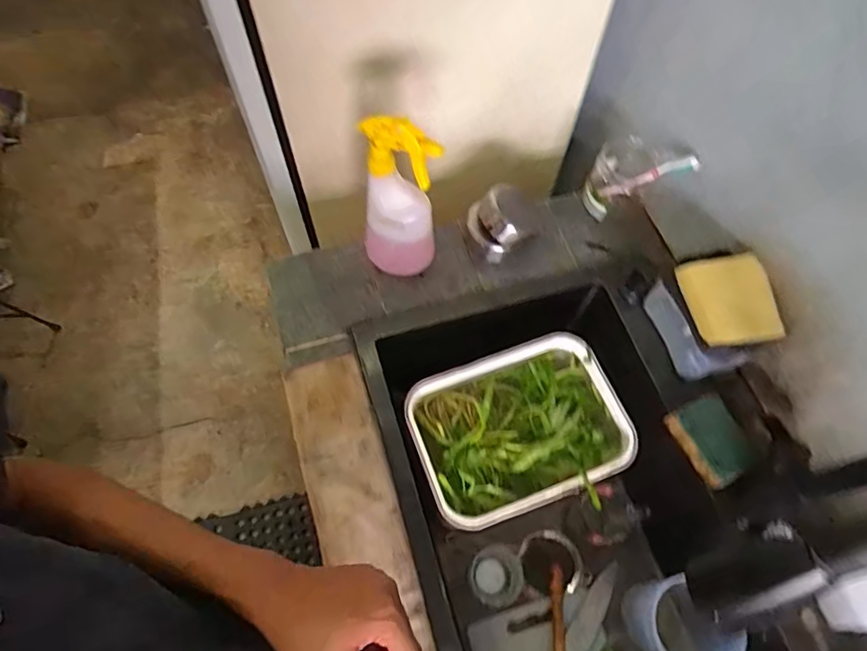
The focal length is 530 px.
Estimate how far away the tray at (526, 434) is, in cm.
72.1
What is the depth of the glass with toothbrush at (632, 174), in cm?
77.8
